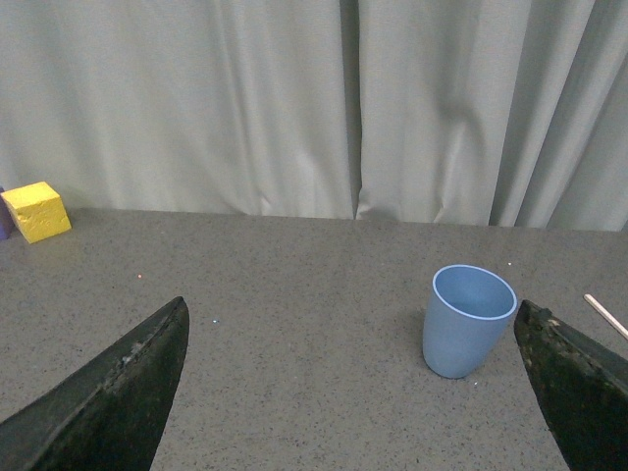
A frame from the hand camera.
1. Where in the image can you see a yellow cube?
[36, 210]
